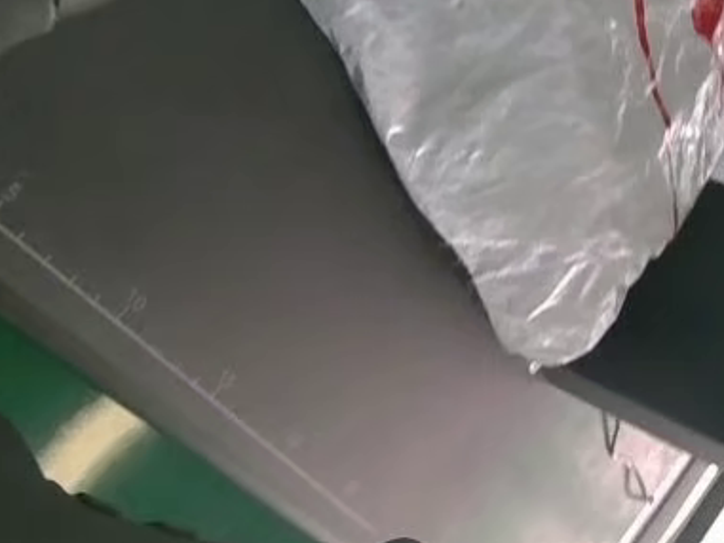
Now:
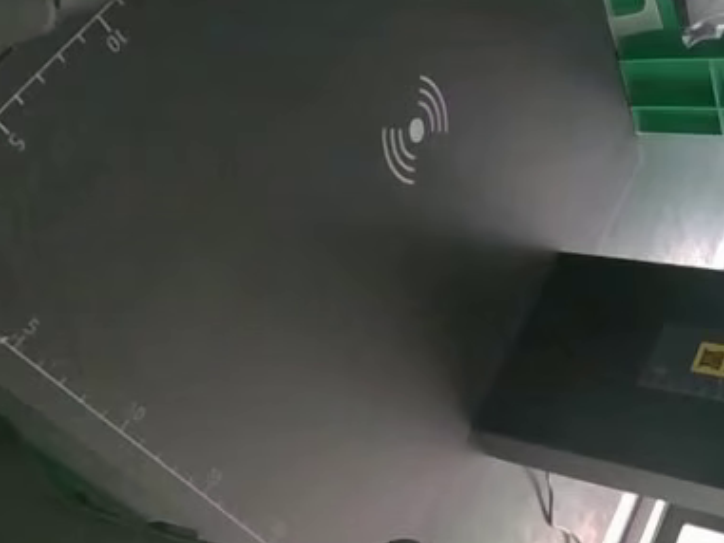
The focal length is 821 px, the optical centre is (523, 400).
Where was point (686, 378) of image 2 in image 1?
out of view
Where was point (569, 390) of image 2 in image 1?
[650, 331]
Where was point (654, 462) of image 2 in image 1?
out of view
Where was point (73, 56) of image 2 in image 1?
out of view
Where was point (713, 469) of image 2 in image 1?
out of view
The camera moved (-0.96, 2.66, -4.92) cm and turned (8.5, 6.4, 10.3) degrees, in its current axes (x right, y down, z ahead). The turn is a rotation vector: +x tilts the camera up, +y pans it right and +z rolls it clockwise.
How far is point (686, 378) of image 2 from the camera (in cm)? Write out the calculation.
Match in image 1: out of view, so can't triangulate
Depth ≈ 45.6 cm
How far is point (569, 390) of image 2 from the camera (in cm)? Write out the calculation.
Match in image 1: (650, 331)
Lens distortion: small
Without the rotation = (650, 331) rotated by (-8.5, -6.4, -10.3) degrees = (554, 439)
Parallax in y = 439 - 390 = 49 px
Pixels from centre = 439 - 400 = 39 px
Depth = (focal length · move down - pixels from centre · move ahead) / parallax = (821 · 2.66 - 39 · (-4.92)) / 49 = (2183.86 - (-191.88)) / 49 = 2375.74 / 49 = 48.5 cm
